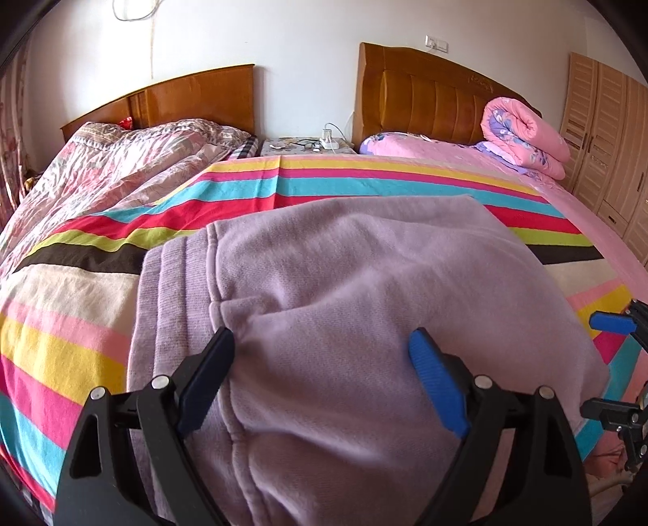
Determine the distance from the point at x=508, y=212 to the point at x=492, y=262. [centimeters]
29.4
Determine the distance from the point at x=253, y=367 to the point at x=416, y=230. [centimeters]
14.9
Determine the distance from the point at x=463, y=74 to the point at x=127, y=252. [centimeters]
193.3
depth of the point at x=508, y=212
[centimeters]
35.2
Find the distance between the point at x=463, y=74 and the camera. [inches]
43.2
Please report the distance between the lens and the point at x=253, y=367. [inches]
3.9
